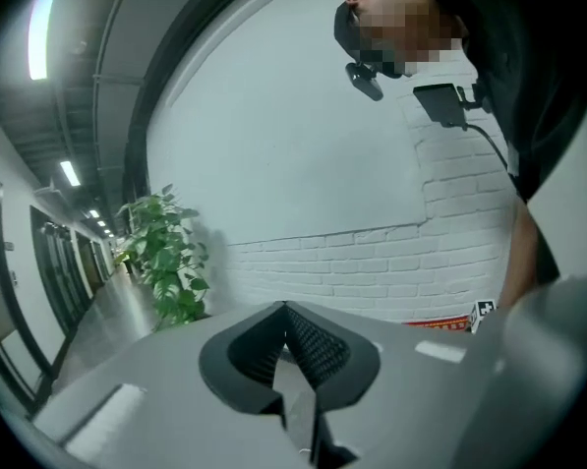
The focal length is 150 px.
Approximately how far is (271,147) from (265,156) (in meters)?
0.05

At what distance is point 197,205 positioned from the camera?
1.04 metres

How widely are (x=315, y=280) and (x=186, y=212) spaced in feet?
2.92

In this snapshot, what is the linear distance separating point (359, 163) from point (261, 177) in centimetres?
44.9

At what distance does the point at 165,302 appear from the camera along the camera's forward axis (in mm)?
615

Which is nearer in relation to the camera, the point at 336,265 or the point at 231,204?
the point at 336,265

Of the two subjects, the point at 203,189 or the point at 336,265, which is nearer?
the point at 336,265

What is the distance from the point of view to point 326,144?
19.91 inches

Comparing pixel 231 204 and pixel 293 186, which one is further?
pixel 231 204

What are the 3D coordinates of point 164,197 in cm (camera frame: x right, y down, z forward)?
(-95.0, -27.6, 87.0)

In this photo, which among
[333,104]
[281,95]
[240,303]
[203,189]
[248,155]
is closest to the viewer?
[333,104]

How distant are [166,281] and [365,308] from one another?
1.11 metres

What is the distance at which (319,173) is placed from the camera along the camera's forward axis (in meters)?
0.56

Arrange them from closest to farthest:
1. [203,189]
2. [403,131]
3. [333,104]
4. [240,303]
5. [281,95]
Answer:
[403,131] < [333,104] < [281,95] < [203,189] < [240,303]

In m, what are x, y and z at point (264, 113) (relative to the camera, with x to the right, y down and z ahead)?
(-0.138, -0.580, 0.585)

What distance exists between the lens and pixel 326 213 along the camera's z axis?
0.58 m

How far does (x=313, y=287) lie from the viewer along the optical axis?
0.71 m

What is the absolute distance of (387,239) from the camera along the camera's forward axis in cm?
50.0

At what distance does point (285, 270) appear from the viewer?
0.77 m

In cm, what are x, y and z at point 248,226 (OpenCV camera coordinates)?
(-25.6, -4.5, 81.7)

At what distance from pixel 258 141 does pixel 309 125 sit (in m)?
0.27

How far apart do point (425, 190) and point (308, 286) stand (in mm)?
645

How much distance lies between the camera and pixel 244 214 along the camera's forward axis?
0.81 m
